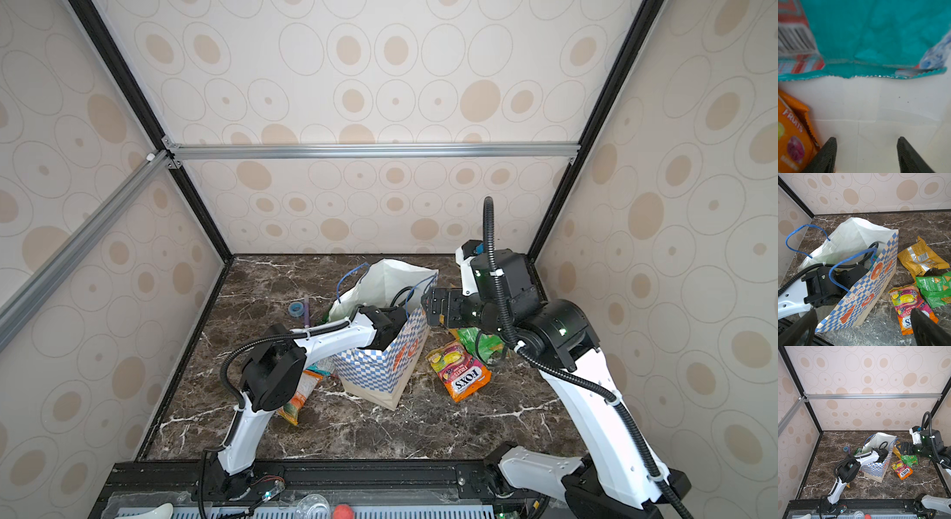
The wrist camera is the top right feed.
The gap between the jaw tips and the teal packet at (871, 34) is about 8.8 cm.
